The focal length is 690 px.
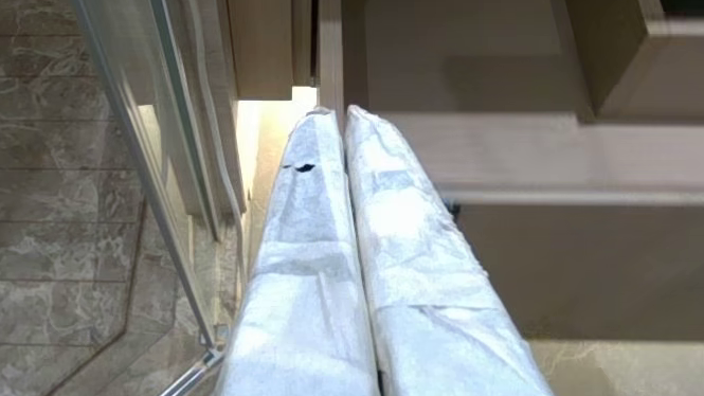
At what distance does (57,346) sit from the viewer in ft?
2.35

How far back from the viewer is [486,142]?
2.046ft

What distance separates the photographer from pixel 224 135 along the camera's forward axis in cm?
65.5

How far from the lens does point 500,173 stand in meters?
0.61

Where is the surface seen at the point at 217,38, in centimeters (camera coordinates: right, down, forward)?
(-11.0, -13.0, 54.8)

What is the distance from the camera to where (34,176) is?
0.81 metres

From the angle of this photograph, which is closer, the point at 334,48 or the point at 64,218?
the point at 334,48

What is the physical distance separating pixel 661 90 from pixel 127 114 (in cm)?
45.4

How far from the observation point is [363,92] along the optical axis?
25.17 inches

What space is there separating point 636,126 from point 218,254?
0.44 meters

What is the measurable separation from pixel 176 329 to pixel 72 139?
296 millimetres

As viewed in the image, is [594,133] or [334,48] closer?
[334,48]

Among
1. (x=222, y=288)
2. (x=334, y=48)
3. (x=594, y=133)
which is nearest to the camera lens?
(x=334, y=48)

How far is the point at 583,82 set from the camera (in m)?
0.65

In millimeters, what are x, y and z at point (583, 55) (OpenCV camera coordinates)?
(211, -132, 656)

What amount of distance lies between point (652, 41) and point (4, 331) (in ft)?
2.23

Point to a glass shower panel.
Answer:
(110,40)

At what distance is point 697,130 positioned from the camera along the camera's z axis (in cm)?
63.9
